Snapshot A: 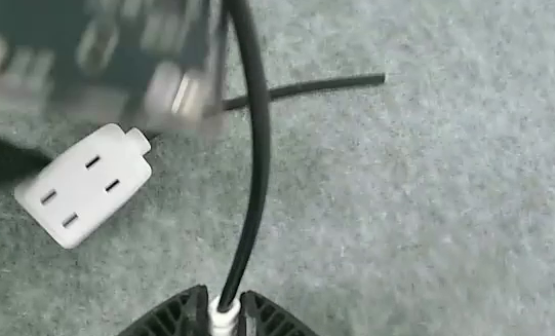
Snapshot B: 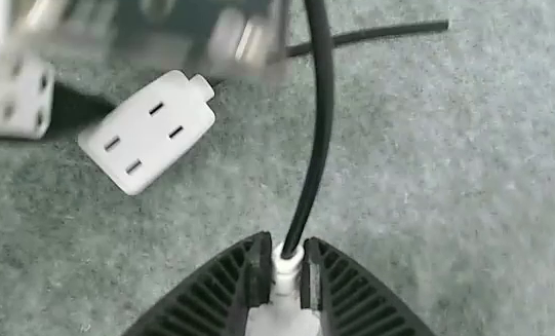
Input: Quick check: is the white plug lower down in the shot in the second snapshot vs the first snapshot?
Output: No.
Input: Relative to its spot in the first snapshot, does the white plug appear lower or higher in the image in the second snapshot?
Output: Higher.
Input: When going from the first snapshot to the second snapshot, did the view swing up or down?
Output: Down.
